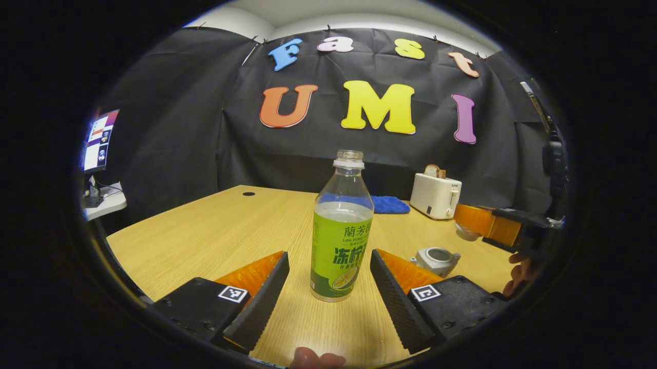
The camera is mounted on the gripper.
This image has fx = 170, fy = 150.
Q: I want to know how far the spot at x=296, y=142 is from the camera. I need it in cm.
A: 66.1 cm.
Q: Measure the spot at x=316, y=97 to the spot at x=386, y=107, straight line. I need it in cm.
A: 31.7 cm.
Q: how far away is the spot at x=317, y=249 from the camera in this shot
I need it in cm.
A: 14.7 cm.
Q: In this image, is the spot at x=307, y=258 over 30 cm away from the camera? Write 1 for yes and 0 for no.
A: 0
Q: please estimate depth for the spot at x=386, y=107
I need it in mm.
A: 604 mm.
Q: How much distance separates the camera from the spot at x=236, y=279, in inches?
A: 3.4 in.
